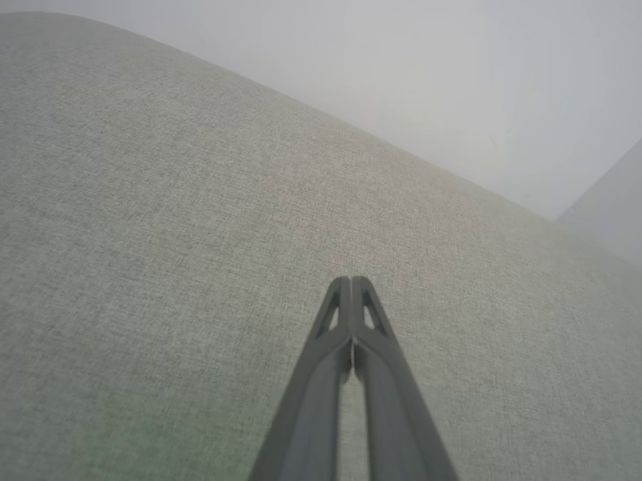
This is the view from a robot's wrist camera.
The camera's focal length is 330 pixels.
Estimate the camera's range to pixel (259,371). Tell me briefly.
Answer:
The camera sees pixel (259,371) at a depth of 160mm.
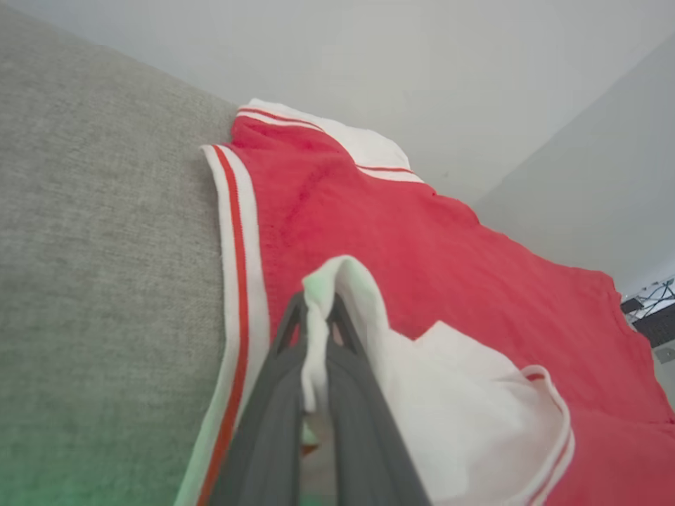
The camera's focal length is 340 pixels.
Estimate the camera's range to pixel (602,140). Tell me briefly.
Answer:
The camera sees pixel (602,140) at a depth of 559mm.
